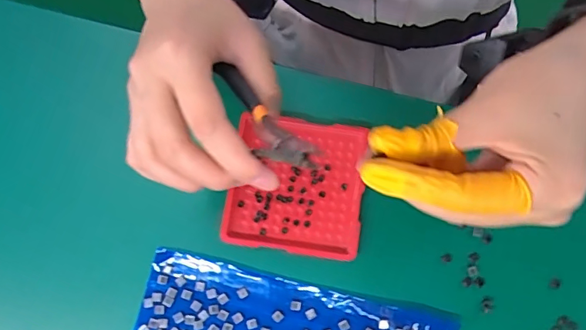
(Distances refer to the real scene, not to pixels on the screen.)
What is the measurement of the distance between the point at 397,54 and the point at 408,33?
29mm

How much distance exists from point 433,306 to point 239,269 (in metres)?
0.146

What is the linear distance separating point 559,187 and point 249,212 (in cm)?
21.9

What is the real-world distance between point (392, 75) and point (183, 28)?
295 millimetres

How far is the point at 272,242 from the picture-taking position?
0.349 metres

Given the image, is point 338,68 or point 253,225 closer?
point 253,225

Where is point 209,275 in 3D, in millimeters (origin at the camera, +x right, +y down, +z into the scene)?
(-62, 82, 348)

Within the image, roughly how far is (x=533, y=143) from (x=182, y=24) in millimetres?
173

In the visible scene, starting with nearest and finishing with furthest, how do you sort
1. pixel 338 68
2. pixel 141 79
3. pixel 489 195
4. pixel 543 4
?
pixel 489 195, pixel 141 79, pixel 338 68, pixel 543 4

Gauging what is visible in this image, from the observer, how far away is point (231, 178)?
0.235 m

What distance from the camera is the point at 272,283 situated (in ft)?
1.133

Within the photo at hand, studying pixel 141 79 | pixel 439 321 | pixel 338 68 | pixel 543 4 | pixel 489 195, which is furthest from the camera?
pixel 543 4

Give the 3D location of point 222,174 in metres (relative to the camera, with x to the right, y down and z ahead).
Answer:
(-0.035, 0.005, 0.233)

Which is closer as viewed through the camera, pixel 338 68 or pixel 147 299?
pixel 147 299

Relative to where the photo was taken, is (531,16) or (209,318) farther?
(531,16)

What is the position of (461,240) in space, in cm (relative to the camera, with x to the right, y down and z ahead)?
(12.6, 5.7, 35.1)

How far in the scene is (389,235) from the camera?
34.8cm

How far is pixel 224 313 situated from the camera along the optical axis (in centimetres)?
34.4

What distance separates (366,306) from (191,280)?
0.429 feet

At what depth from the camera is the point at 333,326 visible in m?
0.341

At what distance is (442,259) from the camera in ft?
1.144

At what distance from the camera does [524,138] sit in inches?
7.99

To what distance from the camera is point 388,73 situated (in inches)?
19.01
